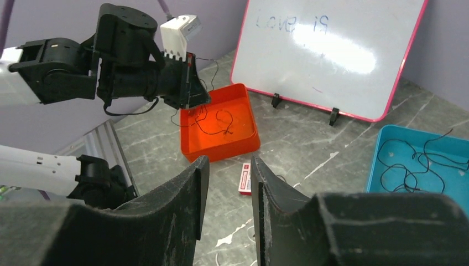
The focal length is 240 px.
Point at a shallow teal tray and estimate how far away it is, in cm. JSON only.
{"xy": [450, 147], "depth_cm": 45.4}
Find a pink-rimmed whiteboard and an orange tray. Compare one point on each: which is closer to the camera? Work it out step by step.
Pink-rimmed whiteboard: pixel (323, 50), depth ≈ 56.1 cm
Orange tray: pixel (223, 117), depth ≈ 66.4 cm
Comparison: 56.1 < 66.4
Closer to the camera: pink-rimmed whiteboard
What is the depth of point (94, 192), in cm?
47.3
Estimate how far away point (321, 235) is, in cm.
3.4
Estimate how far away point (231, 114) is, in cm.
66.4
